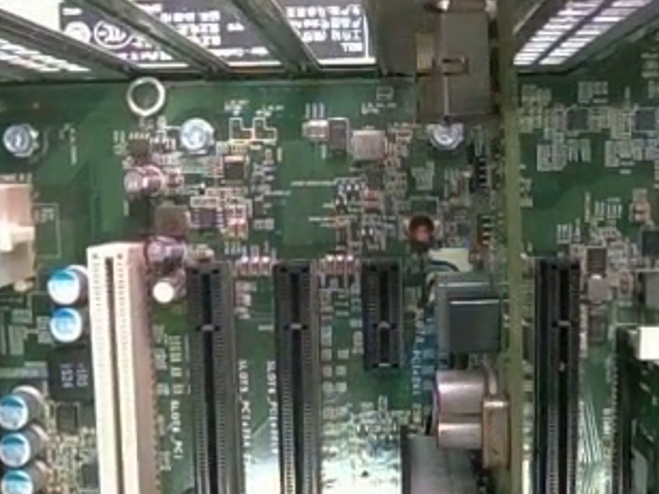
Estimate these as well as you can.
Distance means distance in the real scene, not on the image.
Give an estimate of the distance between point [176, 268] and point [78, 28]. Tell me briefly. -> Close to 0.070 meters.
Give an estimate of the distance between point [595, 212] and point [221, 75]. Tell me briefly. -> Close to 0.093 meters.
Give an estimate of the distance between point [234, 287] and point [655, 101]. Tell me briefly. -> Close to 0.108 meters.
Estimate the distance from the camera to point [221, 75]. Tell me briefly. -> Somewhere near 0.199 meters.
Is point [176, 268] in excess of 0.4 meters from the lens? Reply YES or NO. -> NO.
Tell me how far into the scene point [595, 212] sits, measured from the camera. Tell me briefly. -> It's about 0.195 meters away.
When you look at this photo, can you tell me which of the two, point [559, 229] or point [78, 28], is positioned farther away from the camera that took it? Tell me briefly. -> Point [559, 229], I'd say.
Compute the depth of point [655, 101] in camera coordinates. Tell me briefly. -> Estimated at 0.192 meters.
